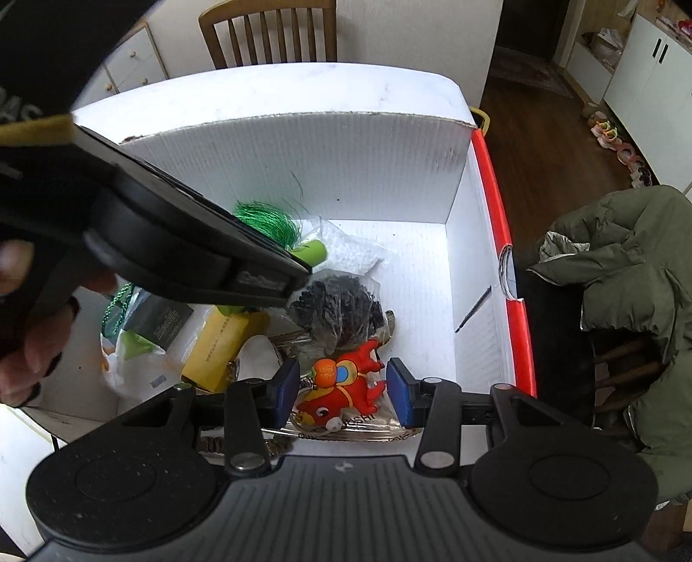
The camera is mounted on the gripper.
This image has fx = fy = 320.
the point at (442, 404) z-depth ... 8.1 centimeters
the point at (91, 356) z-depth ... 18.7 centimeters
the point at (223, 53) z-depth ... 83.5 centimeters
